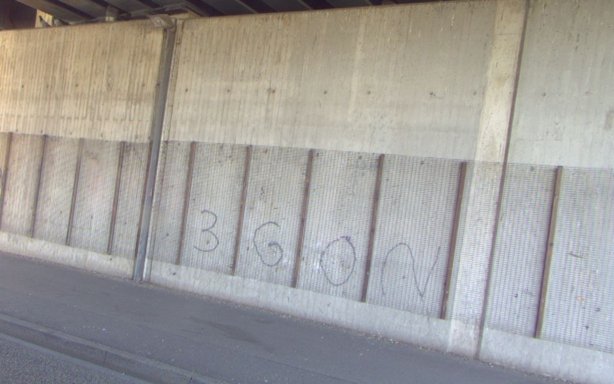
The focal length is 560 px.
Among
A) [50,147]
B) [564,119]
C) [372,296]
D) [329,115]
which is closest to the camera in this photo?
[564,119]

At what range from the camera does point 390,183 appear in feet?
26.6

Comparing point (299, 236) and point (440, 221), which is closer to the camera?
point (440, 221)

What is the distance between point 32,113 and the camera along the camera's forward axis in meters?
11.0

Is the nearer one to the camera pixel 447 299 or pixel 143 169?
pixel 447 299

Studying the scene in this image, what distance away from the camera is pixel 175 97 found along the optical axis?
961 cm

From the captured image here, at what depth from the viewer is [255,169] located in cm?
889

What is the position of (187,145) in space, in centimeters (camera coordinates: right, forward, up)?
(-203, 943, 76)

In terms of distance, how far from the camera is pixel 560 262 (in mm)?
7257

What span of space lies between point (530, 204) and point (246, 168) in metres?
3.99

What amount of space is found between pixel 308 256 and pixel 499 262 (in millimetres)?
2537

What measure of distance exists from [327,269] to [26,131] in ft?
23.0

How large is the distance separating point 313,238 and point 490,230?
2.36 m

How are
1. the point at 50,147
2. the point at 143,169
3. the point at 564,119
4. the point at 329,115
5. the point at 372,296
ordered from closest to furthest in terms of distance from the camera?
1. the point at 564,119
2. the point at 372,296
3. the point at 329,115
4. the point at 143,169
5. the point at 50,147

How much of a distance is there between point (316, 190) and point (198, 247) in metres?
2.21

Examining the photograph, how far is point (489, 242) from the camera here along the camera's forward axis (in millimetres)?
7649

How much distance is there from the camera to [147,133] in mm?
9745

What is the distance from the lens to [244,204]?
8.87 metres

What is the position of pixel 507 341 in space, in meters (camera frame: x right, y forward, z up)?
(2.44, 7.36, -1.78)

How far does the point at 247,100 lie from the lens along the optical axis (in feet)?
29.8

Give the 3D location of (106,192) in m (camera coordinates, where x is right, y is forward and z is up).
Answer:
(-3.71, 10.02, 0.02)

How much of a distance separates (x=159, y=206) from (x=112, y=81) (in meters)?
2.58

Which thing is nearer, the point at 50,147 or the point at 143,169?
the point at 143,169
